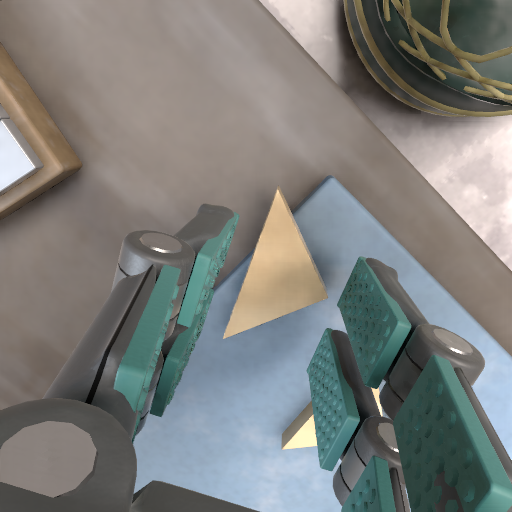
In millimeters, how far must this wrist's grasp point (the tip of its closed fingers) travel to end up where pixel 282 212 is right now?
43

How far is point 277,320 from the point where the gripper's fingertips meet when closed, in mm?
48

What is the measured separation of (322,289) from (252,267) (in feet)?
0.096

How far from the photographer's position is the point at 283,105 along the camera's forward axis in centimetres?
15.5

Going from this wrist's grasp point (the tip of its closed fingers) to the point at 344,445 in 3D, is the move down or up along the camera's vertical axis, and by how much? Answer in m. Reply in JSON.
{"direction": "down", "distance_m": 0.031}

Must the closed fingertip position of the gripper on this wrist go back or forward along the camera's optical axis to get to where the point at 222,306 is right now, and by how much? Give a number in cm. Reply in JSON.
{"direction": "forward", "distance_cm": 4.7}

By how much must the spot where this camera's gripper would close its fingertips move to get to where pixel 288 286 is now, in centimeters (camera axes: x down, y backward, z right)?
(-0.8, -3.1, 0.7)

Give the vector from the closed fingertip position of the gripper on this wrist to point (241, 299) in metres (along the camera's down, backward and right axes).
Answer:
(-0.003, -0.034, -0.012)

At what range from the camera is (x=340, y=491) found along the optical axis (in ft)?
0.339

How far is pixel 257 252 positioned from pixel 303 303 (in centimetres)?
2.8

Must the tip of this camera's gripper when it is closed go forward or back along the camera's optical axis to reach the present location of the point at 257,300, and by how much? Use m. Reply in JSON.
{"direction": "forward", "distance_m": 0.034}

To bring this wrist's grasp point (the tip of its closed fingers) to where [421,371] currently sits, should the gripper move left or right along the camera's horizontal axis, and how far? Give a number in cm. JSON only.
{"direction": "right", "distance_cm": 3.1}

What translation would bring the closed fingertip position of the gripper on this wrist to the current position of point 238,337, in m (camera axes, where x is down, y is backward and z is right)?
(0.016, -0.052, -0.014)

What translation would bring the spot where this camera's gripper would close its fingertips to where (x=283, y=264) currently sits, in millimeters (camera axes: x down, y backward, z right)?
(-17, -28, 5)

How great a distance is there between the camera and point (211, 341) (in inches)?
7.13

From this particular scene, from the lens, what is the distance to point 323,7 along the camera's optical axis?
0.874 m

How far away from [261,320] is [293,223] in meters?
0.043

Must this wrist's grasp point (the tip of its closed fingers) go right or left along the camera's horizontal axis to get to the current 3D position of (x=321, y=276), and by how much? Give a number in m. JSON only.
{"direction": "right", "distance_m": 0.022}

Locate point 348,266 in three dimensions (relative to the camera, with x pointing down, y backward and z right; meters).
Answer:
(0.004, -0.164, 0.038)

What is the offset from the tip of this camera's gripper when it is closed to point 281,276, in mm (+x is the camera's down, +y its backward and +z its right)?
(-13, -30, 4)
